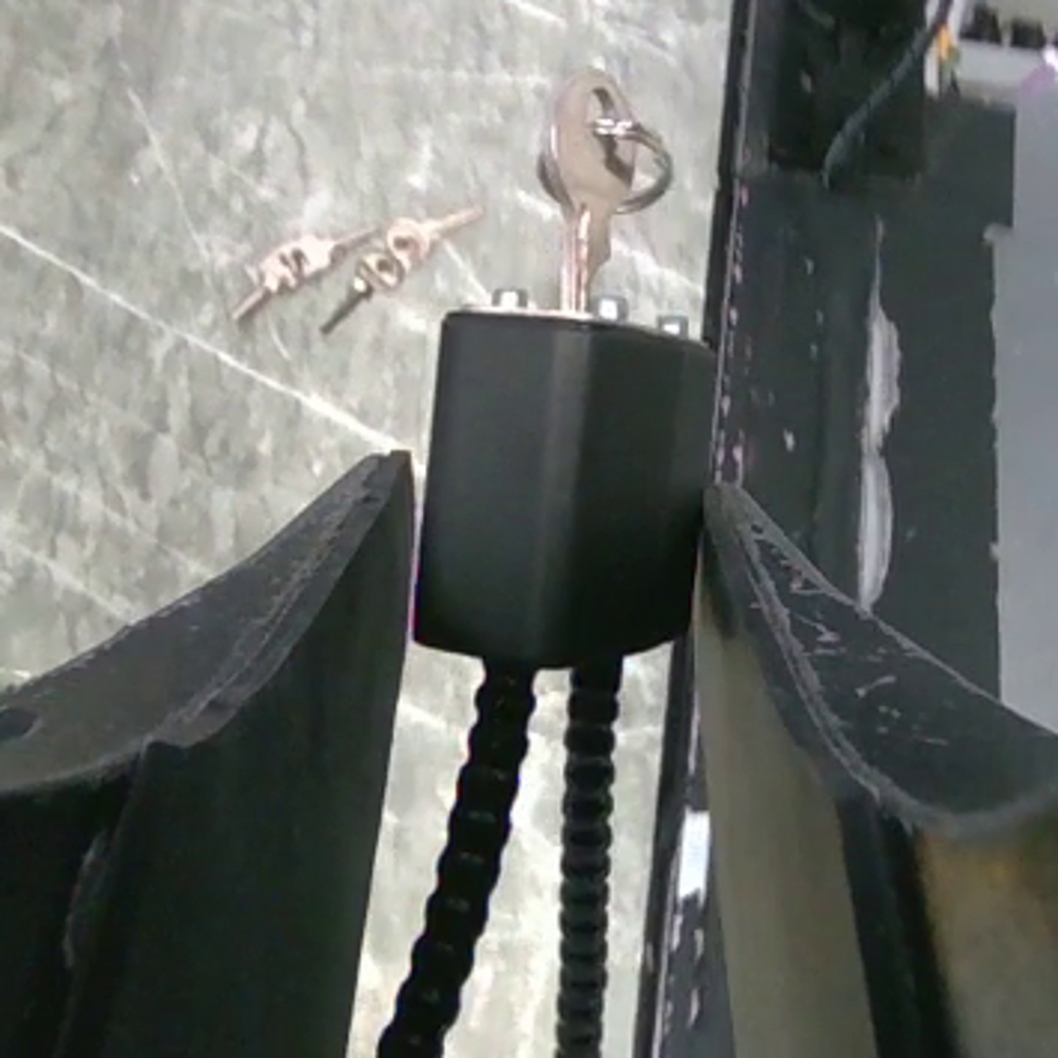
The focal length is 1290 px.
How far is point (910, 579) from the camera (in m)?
0.507
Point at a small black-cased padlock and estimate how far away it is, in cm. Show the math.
Position in the image: (567, 466)
Edge pixels: (544, 670), (584, 320)
Size in pixels = √((584 - 544)² + (670 - 320)²) = 352 px
True size ≈ 3.1 cm
Depth = focal length × true size / size in pixels = 1290 × 3.1 / 352 = 11.4 cm
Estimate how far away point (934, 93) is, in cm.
60.0
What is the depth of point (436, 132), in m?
0.576
